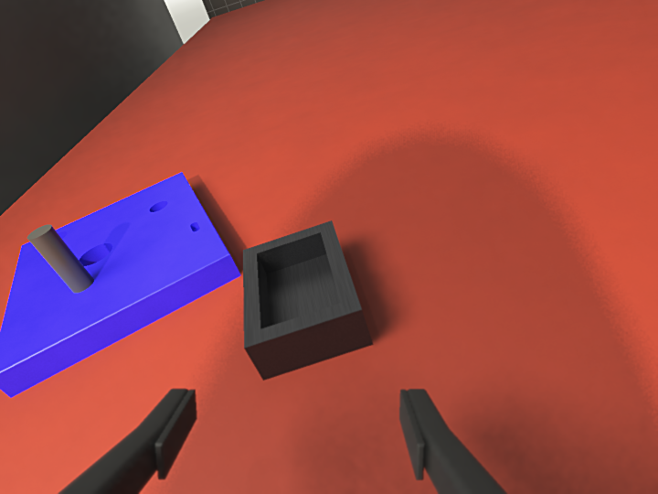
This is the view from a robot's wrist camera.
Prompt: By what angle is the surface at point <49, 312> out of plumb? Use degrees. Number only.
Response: 90

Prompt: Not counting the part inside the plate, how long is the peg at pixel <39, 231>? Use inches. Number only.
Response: 1.8

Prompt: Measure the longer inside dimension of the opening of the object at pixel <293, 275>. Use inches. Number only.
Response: 2.4

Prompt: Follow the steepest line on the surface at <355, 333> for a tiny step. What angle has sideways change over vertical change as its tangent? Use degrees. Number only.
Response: 0

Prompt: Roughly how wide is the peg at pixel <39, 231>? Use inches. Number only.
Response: 0.6

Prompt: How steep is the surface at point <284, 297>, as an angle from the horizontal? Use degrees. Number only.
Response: 0

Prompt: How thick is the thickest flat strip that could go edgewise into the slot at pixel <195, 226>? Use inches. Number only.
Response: 0.2

